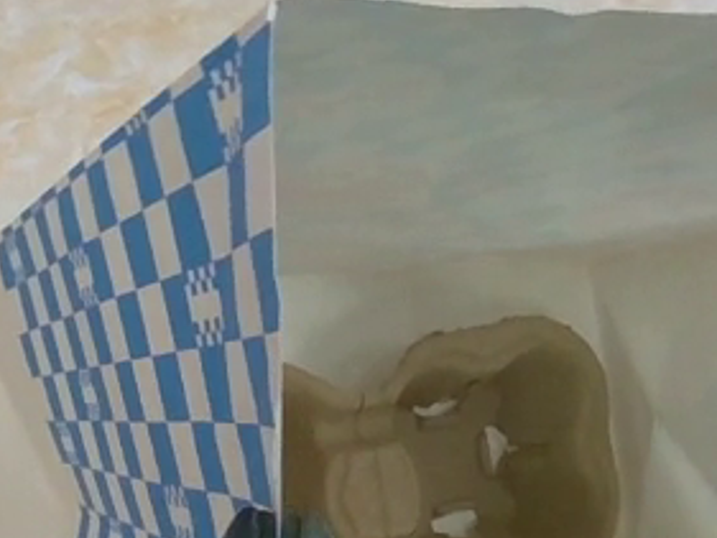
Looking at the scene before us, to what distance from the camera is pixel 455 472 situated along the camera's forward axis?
0.40m

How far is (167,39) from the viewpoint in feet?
1.94

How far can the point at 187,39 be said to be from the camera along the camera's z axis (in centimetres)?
59.4

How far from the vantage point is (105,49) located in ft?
1.91

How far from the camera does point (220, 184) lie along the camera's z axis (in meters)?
0.14

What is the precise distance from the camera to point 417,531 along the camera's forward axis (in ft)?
1.27

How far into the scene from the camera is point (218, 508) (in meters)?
0.16
